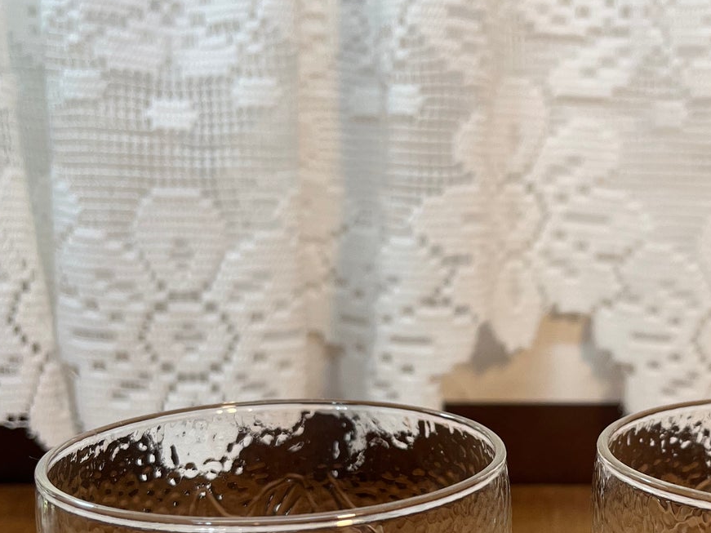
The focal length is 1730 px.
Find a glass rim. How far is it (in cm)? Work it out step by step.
Pixel: (269, 523)
Opposite edges: (33, 481), (505, 457)
Apparent span = sqrt((505 - 33)^2 + (481 - 457)^2) = 473 px
Physical span ≈ 7.8 cm
Distance = focal length * physical span / apparent span = 1730 * 7.8 / 473 = 28.5 cm
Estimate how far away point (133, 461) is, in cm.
33.3
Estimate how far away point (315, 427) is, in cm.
35.1
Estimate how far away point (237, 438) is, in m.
0.35
